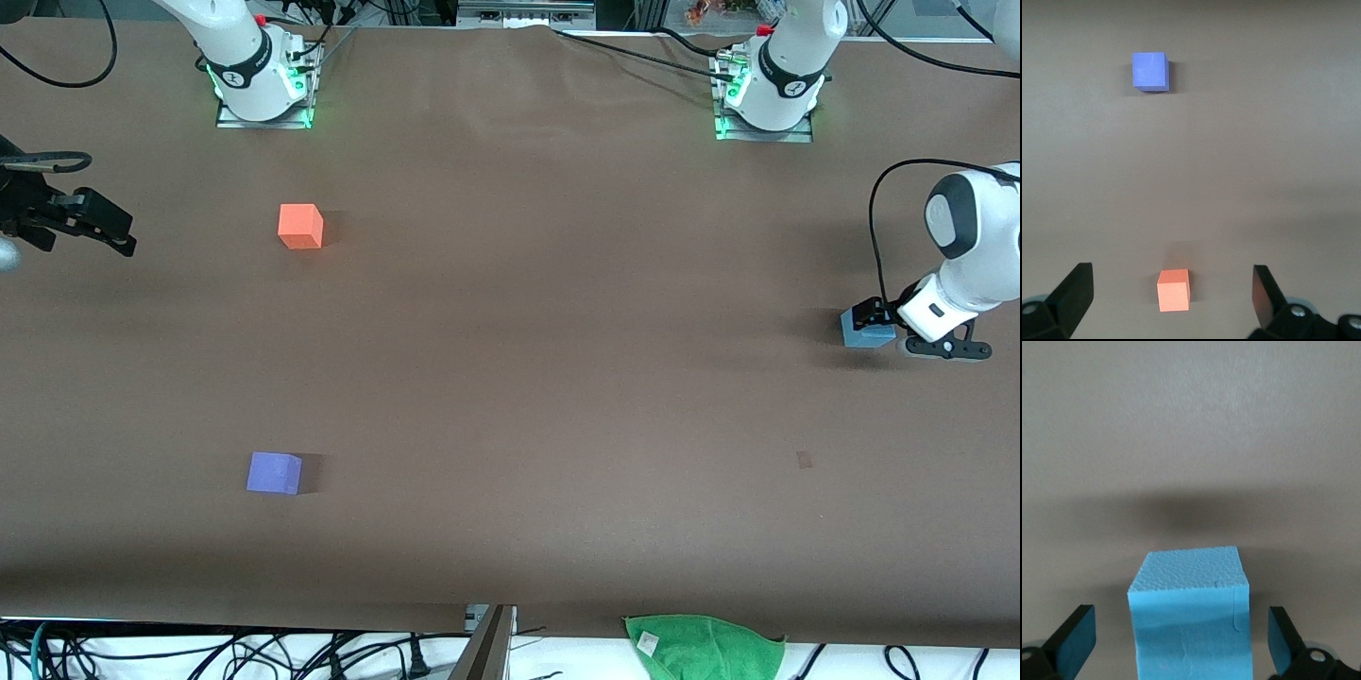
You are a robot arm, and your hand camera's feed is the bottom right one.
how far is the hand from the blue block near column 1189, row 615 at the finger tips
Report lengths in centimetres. 3.0 cm
